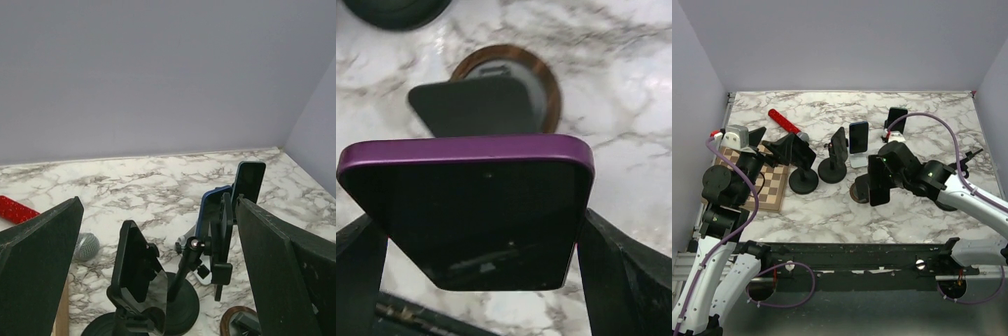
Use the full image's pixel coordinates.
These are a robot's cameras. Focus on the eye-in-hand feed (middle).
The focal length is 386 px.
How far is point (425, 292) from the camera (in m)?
0.346
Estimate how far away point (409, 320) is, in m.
0.356
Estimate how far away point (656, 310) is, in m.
0.071
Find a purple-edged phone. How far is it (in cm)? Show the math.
Pixel: (466, 203)
Endpoints: (368, 214), (585, 211)
Size in pixels = √((585 - 368)² + (214 - 211)²) = 217 px
Real size ≈ 7.2 cm
Depth = focal length × real size / size in pixels = 386 × 7.2 / 217 = 12.8 cm
